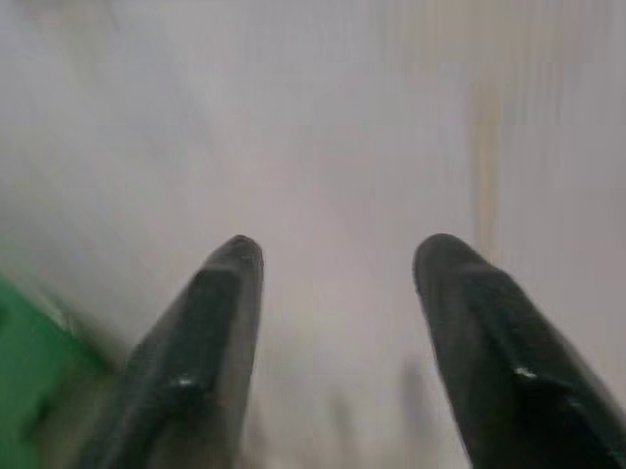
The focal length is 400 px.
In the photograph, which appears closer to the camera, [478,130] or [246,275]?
[246,275]

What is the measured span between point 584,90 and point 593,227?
0.136 feet

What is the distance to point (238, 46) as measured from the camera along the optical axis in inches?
5.81

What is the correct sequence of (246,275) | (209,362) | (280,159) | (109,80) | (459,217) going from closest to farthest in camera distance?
(209,362), (246,275), (459,217), (280,159), (109,80)

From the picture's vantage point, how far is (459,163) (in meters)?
0.127

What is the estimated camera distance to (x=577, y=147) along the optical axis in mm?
104

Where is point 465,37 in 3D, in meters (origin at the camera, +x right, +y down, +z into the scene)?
(0.039, -0.050, 0.103)

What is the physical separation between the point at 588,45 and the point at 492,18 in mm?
22

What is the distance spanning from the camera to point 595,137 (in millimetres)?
101

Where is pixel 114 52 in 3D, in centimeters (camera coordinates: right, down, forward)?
(-9.7, -8.7, 19.1)

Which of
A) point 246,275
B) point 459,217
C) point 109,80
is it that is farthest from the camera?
point 109,80

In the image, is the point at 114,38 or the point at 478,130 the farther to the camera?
the point at 114,38

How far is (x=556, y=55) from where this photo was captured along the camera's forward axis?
0.309ft

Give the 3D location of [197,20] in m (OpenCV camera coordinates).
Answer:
(-0.045, -0.081, 0.151)

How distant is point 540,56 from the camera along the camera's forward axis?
0.316ft

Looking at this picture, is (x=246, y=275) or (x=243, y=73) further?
(x=243, y=73)

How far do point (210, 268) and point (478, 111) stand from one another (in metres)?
0.087

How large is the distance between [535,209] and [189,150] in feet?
0.535

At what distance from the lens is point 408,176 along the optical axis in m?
0.140

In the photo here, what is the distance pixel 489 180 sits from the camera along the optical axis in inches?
4.88

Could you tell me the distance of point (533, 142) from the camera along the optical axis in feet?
0.360

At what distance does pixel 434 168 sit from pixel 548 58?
0.046 m

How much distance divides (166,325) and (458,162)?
0.101 m
